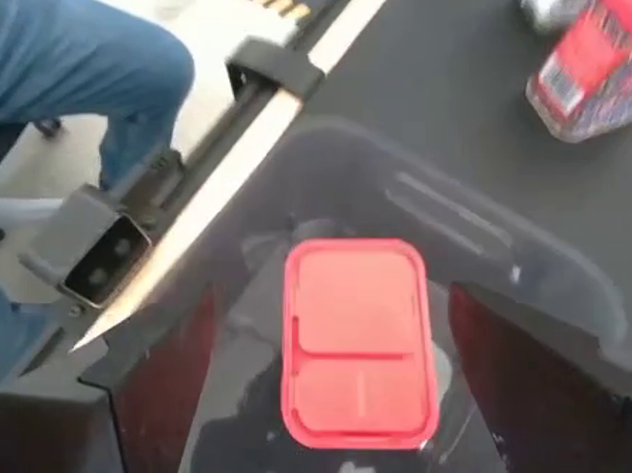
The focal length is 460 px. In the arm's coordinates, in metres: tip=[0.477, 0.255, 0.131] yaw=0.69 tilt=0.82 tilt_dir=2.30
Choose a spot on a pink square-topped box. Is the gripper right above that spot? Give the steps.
Pink square-topped box: pixel (359, 344)
Going straight down, the gripper lands at: (328, 335)
Gap right in the picture ≈ 0.009 m
Gap up in the picture ≈ -0.003 m
Picture right, in the arm's axes = (cos(yaw), sin(yaw)) = (cos(0.69), sin(0.69)) = (0.771, 0.637)
Picture up, in the arm's axes = (-sin(yaw), cos(yaw)) = (-0.637, 0.771)
Move = gap right × picture right + gap up × picture up = 0.009 × (0.771, 0.637) + (-0.003) × (-0.637, 0.771) = (0.009, 0.003) m
Goal = tip + move = (0.477, 0.255) + (0.009, 0.003) = (0.486, 0.258) m
Length of the move = √(0.009² + 0.003²) = 0.009 m
Lined up (within 0.02 m)? 0.009 < 0.02, so yes
